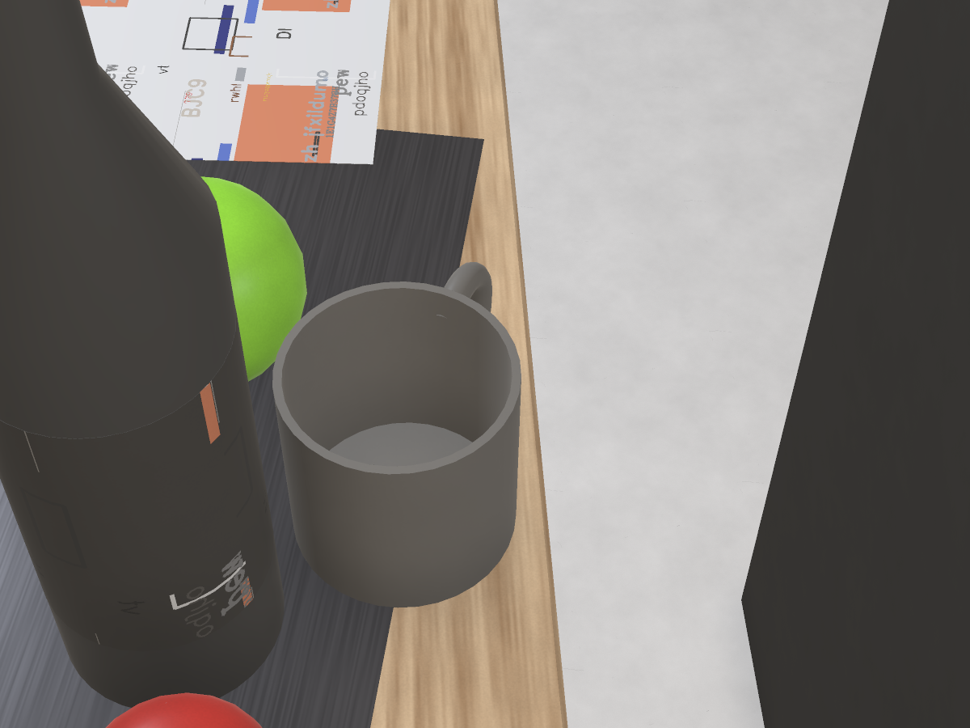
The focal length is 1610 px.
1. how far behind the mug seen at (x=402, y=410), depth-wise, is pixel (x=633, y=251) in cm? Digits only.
121.9
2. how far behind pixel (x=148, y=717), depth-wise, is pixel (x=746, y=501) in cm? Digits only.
112.9
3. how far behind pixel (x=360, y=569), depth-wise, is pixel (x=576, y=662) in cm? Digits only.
93.8
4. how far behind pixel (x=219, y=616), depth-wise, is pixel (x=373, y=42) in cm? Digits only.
25.1
